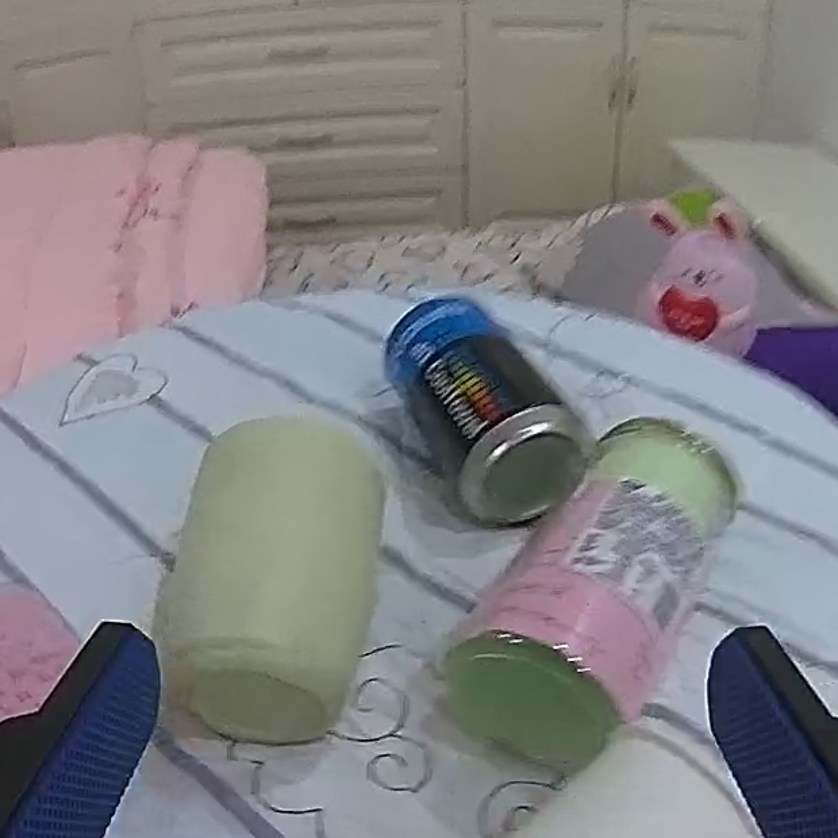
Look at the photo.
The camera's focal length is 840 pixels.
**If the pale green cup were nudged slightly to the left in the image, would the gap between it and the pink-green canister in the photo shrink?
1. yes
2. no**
2

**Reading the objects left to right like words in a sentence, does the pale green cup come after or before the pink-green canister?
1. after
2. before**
2

